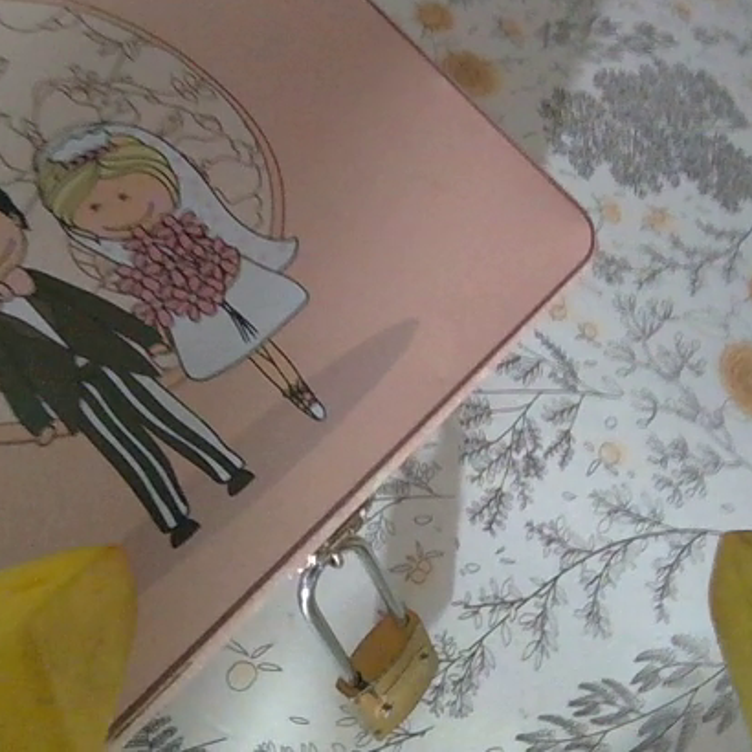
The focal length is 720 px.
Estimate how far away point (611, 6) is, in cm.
43.2
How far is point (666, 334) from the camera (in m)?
0.328
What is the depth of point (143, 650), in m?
0.130
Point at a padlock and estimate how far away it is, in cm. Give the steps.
Location: (387, 674)
Edge pixels: (332, 657), (404, 606)
Span in the image = sqrt((404 - 332)**2 + (657 - 606)**2) = 88 px
Actual span ~ 2.5 cm
Depth = focal length * actual span / span in the image = 720 * 2.5 / 88 = 20.5 cm
